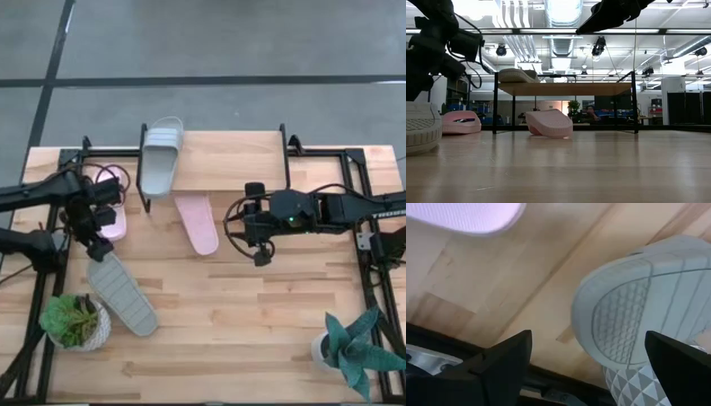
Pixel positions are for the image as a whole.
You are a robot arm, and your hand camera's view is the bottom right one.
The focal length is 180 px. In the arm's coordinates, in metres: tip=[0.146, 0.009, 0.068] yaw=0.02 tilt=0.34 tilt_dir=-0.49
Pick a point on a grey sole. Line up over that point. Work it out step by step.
Grey sole: pixel (656, 310)
Where the gripper would land: (584, 329)
Gap right in the image ≈ 0.053 m
Gap up in the image ≈ 0.005 m
Image right, in the arm's axes = (cos(yaw), sin(yaw)) = (cos(0.02), sin(0.02)) = (1.000, 0.020)
Image up, in the arm's axes = (-sin(yaw), cos(yaw)) = (-0.020, 1.000)
Move = gap right * image right + gap up * image up = 0.053 * (1.000, 0.020) + 0.005 * (-0.020, 1.000) = (0.053, 0.006) m
Target = tip + move = (0.146, 0.009) + (0.053, 0.006) = (0.199, 0.015) m
Length of the move = sqrt(0.053^2 + 0.006^2) = 0.053 m
Already lined up (within 0.02 m)? 0.053 >= 0.02, so no
